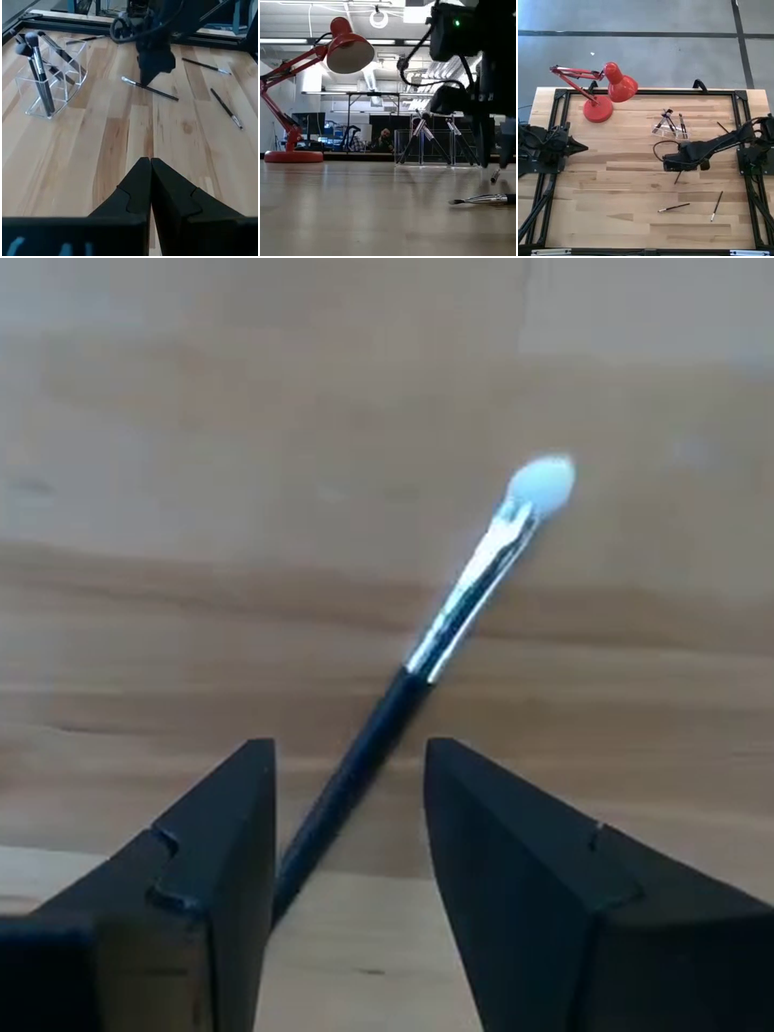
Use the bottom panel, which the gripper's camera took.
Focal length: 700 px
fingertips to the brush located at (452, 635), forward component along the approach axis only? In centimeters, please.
1.1 cm.

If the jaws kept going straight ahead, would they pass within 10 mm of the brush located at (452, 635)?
no

